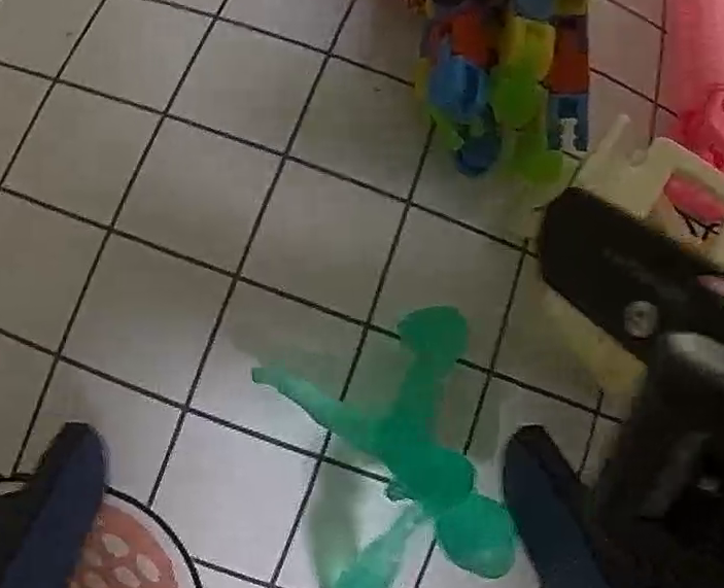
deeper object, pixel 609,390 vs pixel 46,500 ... pixel 609,390
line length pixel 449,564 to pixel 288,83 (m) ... 0.11
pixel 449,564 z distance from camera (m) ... 0.13
